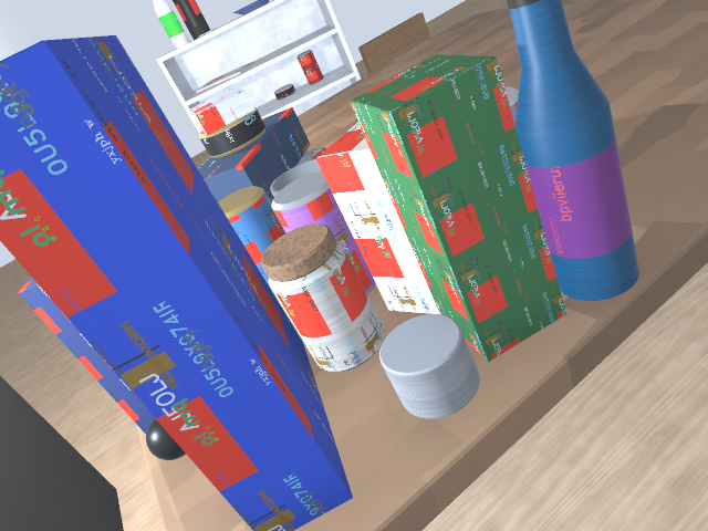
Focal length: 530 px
Find the real distance, not the image one, between the spot at column 703, row 211 and the box located at column 465, row 197.
Somewhere around 9.3 in.
i need the depth for the box located at column 465, row 197
That's 13.0 in.
How much further from the lens than the spot at column 267, row 372 is the spot at column 241, row 134?
That's about 15.2 in.
